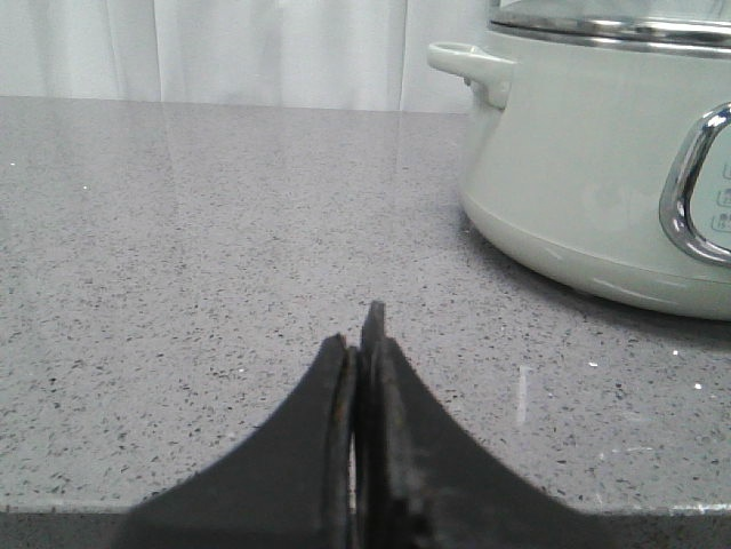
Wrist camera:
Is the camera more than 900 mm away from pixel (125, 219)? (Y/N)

N

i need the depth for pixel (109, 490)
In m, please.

Pixel (109, 490) sits about 0.187 m away.

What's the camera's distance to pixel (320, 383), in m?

Somewhere near 0.093 m.

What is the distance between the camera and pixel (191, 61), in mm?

I'd say 740 mm.

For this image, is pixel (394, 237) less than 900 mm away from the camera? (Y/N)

Y

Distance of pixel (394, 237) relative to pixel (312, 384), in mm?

Approximately 292 mm.

